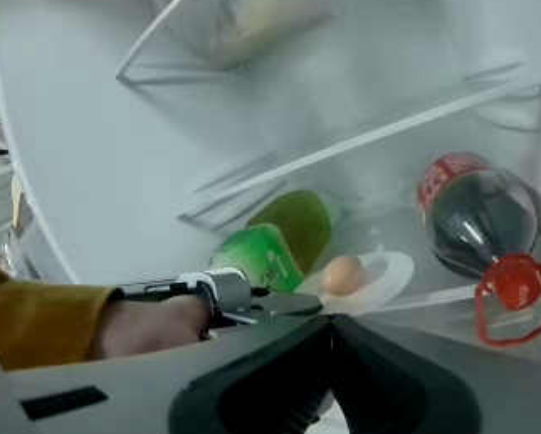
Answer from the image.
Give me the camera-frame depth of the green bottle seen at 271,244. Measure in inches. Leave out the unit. 12.5
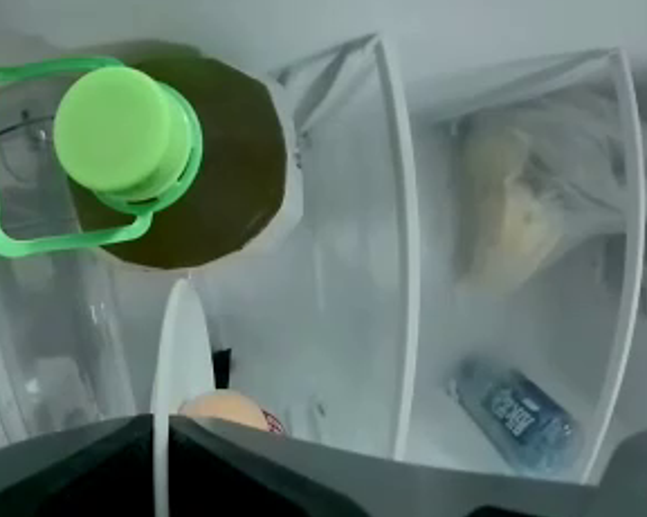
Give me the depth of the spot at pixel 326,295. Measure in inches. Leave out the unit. 19.5
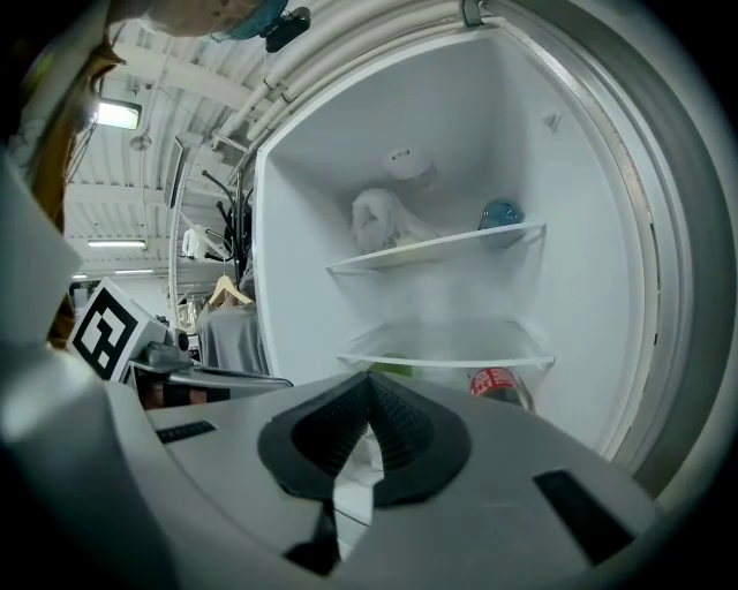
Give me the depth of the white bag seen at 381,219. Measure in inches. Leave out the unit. 16.1
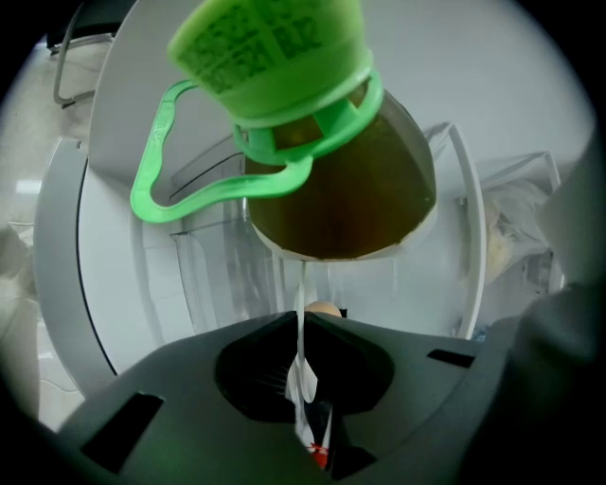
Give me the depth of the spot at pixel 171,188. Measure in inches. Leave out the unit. 5.7
